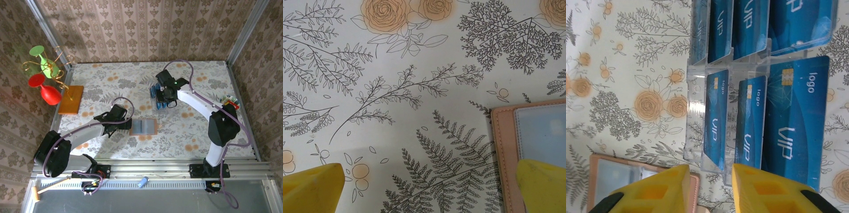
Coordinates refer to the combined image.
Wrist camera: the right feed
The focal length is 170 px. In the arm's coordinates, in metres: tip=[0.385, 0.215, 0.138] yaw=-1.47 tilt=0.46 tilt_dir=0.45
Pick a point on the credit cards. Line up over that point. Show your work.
Credit cards: at (750, 126)
Where the gripper would land: (721, 147)
Error right in the image ≈ 0.024 m
Error up in the image ≈ 0.019 m
Image right, in the arm's axes = (cos(yaw), sin(yaw)) = (cos(-1.47), sin(-1.47)) = (0.101, -0.995)
Image up, in the arm's axes = (-sin(yaw), cos(yaw)) = (0.995, 0.101)
Move = error right × image right + error up × image up = 0.024 × (0.101, -0.995) + 0.019 × (0.995, 0.101) = (0.021, -0.022) m
New position = tip + move = (0.385, 0.215) + (0.021, -0.022) = (0.406, 0.193) m
Distance to move = √(0.021² + (-0.022)²) = 0.030 m
Lined up before the move (within 0.02 m)? 0.030 ≥ 0.02, so no
